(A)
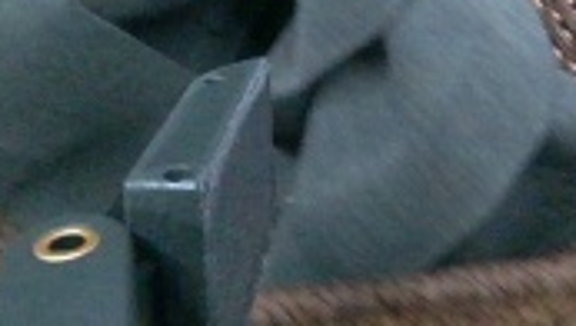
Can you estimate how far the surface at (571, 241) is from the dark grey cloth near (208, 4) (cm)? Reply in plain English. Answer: Around 11.8 cm, point to point.
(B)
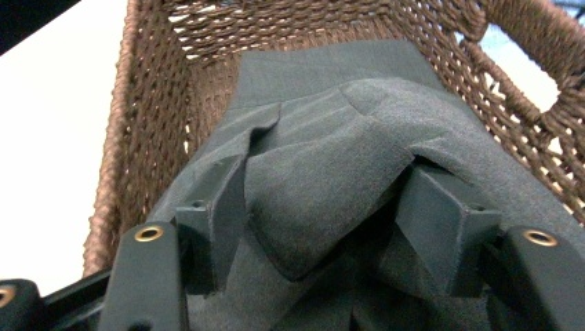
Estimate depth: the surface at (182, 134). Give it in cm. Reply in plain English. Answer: I'd estimate 27.2 cm.
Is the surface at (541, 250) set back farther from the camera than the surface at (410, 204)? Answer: No
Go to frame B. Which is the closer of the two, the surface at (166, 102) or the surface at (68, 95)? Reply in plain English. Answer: Should be the surface at (166, 102).
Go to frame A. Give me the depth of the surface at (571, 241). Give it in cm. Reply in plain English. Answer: Looks like 19.2 cm.
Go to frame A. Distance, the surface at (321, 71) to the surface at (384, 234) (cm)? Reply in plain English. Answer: 4.2 cm
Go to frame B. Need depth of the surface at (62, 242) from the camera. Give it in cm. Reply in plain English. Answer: 25.2 cm or so.
